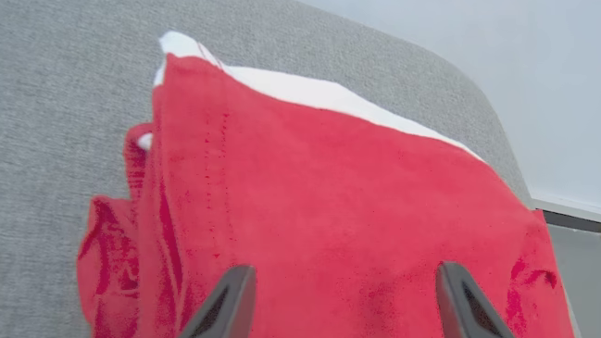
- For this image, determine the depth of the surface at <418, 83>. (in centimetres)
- 35.9 centimetres
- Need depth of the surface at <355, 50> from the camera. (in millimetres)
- 352 millimetres
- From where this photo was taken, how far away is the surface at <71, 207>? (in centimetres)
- 18.2 centimetres
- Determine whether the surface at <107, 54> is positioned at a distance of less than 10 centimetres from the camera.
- no
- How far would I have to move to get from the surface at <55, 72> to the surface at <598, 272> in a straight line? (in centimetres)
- 98.8 centimetres
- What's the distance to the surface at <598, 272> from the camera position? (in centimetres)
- 85.1 centimetres
